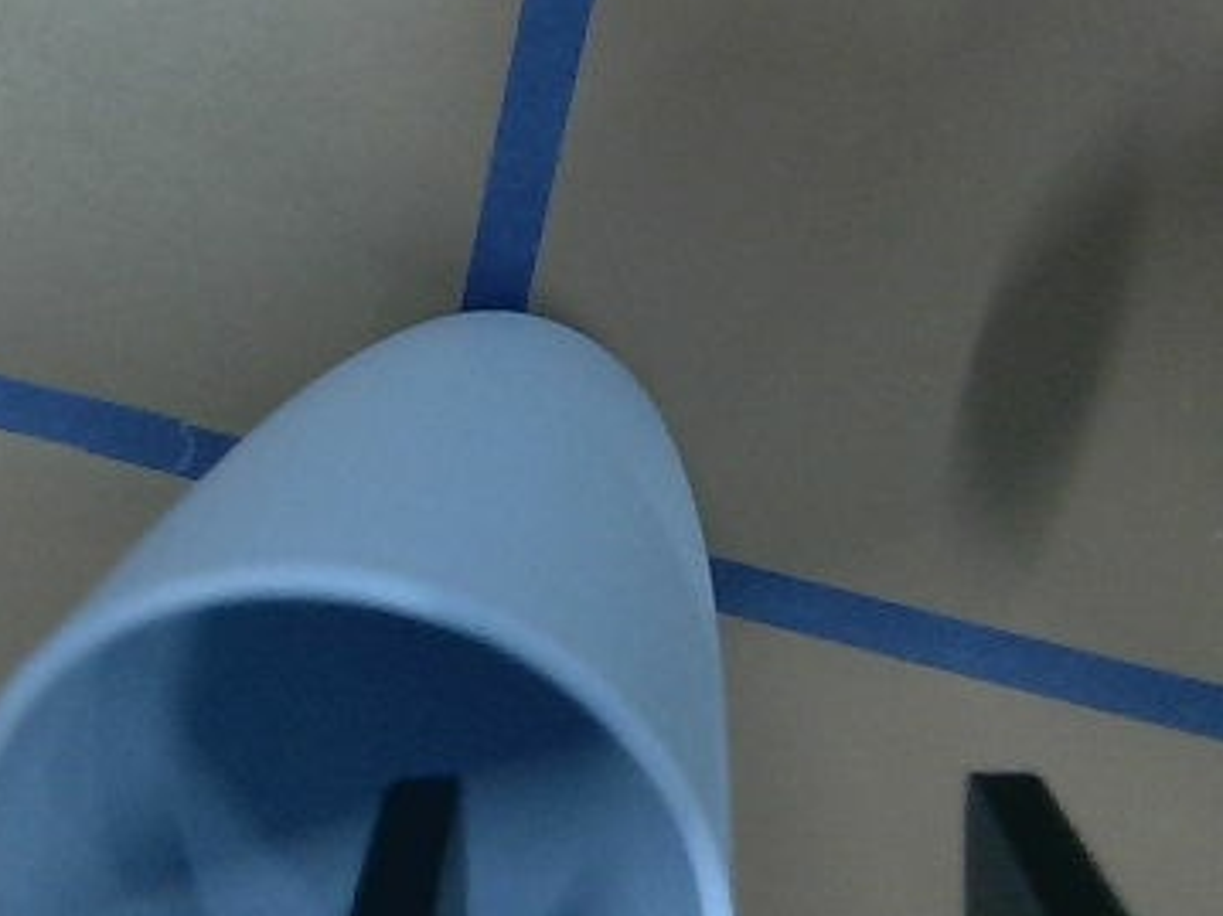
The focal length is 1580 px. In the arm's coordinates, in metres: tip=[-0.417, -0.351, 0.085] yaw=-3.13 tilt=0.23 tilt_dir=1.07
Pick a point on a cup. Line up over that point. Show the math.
Cup: at (437, 573)
Going straight down, the gripper lands at: (710, 865)
Error right in the picture ≈ -0.026 m
Error up in the picture ≈ 0.033 m
Picture right, in the arm's axes = (cos(yaw), sin(yaw)) = (cos(-3.13), sin(-3.13)) = (-1.000, -0.012)
Picture up, in the arm's axes = (-sin(yaw), cos(yaw)) = (0.012, -1.000)
Move = error right × picture right + error up × picture up = -0.026 × (-1.000, -0.012) + 0.033 × (0.012, -1.000) = (0.026, -0.033) m
Goal = tip + move = (-0.417, -0.351) + (0.026, -0.033) = (-0.391, -0.384) m
Length of the move = √(0.026² + (-0.033)²) = 0.042 m
Lined up to begin with (within 0.02 m)? 0.042 ≥ 0.02, so no
